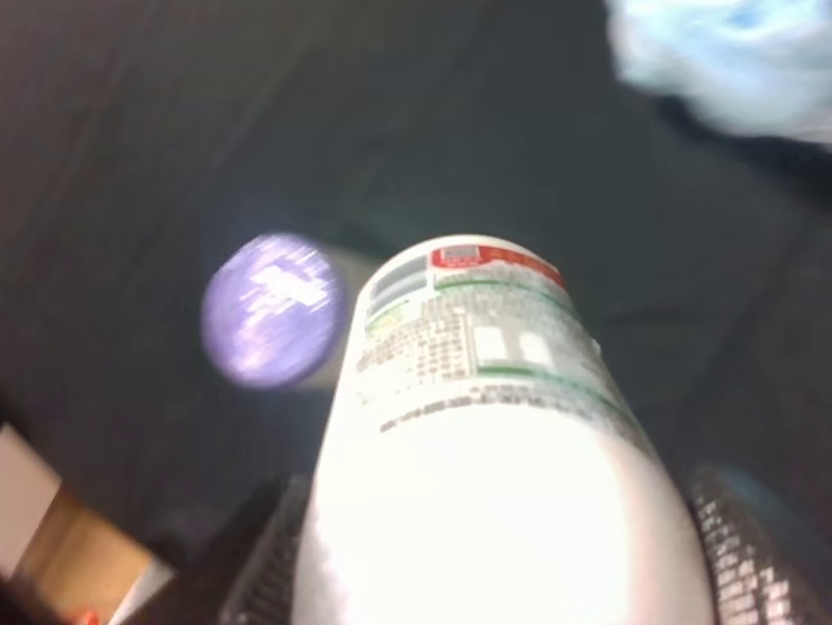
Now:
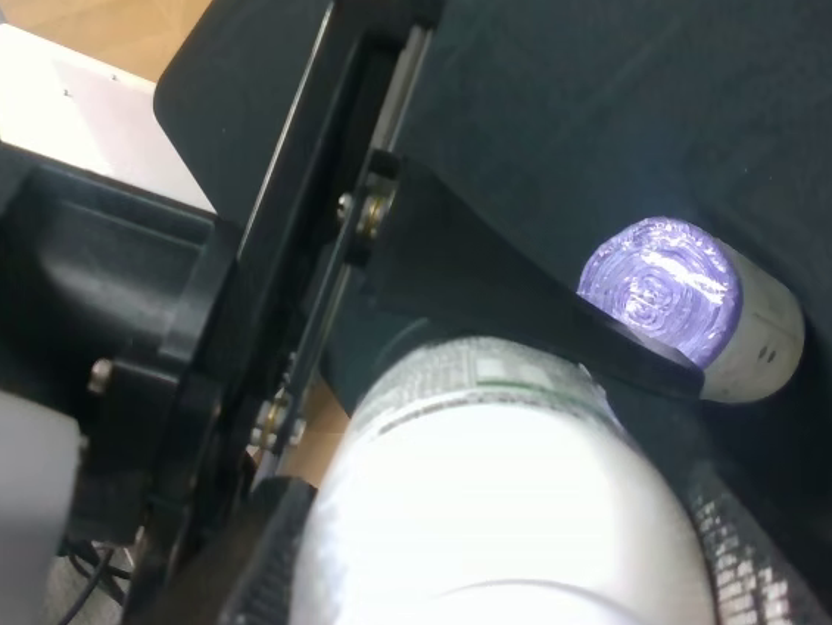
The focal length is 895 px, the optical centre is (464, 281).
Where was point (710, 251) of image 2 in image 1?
[313, 254]
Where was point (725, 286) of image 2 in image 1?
[330, 283]
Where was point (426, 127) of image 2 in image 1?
[81, 183]
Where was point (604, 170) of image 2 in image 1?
[255, 199]
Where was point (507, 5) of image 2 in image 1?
[140, 55]
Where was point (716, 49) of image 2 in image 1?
[332, 75]
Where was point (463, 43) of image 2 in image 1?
[104, 96]
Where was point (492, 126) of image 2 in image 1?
[145, 172]
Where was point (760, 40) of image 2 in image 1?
[367, 63]
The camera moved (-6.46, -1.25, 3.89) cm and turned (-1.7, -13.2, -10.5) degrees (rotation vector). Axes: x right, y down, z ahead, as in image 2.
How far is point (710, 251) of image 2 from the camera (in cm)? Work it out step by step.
Match in image 1: (313, 254)
Lens distortion: small
Corrected for the turn = (313, 254) rotated by (1.7, 13.2, 10.5) degrees = (529, 220)
Disparity in x = 529 - 710 = -181 px
Pixels from centre = 529 - 464 = 65 px
Depth = (focal length × move right - pixels from centre × move ahead) / disparity = (895 × (-6.46) - 65 × 3.89) / (-181) = (-5781.7 - 252.85) / (-181) = -6034.55 / (-181) = 33.3 cm
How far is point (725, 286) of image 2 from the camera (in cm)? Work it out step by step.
Match in image 1: (330, 283)
Lens distortion: small
Corrected for the turn = (330, 283) rotated by (1.7, 13.2, 10.5) degrees = (540, 251)
Disparity in x = 540 - 725 = -185 px
Pixels from centre = 540 - 464 = 76 px
Depth = (focal length × move right - pixels from centre × move ahead) / disparity = (895 × (-6.46) - 76 × 3.89) / (-185) = (-5781.7 - 295.64) / (-185) = -6077.34 / (-185) = 32.9 cm
